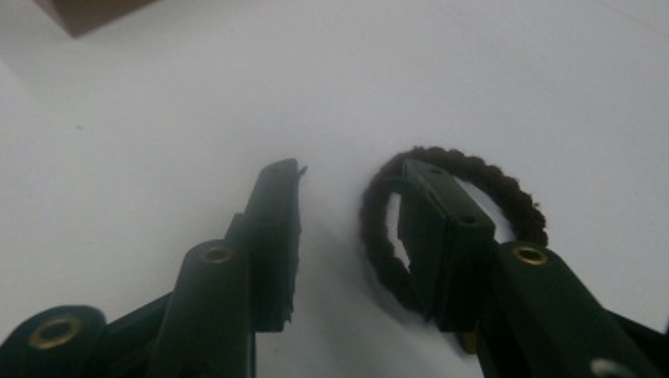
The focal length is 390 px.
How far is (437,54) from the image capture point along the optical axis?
0.590 feet

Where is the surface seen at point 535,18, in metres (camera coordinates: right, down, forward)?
(0.104, -0.088, 0.204)

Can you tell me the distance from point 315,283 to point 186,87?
3.58 inches

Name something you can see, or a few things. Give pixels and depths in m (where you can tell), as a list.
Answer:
- dark braided hair tie (500, 180)
- little (374, 227): 0.134 m

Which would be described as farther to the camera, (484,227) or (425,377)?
(425,377)

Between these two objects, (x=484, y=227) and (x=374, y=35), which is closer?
(x=484, y=227)

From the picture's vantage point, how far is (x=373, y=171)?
144 millimetres

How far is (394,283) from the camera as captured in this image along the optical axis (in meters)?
0.125

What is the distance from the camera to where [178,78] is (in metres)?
0.152

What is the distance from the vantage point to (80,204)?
12.2 centimetres

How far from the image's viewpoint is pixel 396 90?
0.543 feet

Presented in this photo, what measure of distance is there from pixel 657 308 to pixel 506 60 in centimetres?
11.5

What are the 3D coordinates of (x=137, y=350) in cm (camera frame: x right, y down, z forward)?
(-3.1, 2.5, 6.1)

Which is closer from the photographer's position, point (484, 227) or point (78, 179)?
point (484, 227)

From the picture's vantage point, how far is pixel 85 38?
0.506 ft

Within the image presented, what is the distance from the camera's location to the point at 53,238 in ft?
0.380

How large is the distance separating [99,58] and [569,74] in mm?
207

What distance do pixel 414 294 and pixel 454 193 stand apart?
0.051 meters
